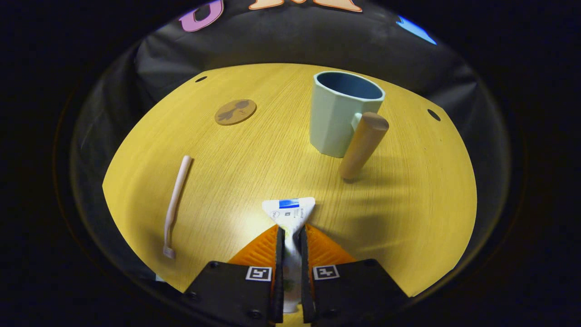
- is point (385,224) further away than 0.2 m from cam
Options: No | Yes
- No
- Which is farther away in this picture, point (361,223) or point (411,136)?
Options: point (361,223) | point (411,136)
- point (411,136)
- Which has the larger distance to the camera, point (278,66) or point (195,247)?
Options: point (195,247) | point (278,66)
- point (278,66)
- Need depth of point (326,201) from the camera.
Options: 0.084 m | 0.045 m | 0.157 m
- 0.157 m
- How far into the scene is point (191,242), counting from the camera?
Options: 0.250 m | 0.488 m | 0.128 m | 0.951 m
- 0.128 m
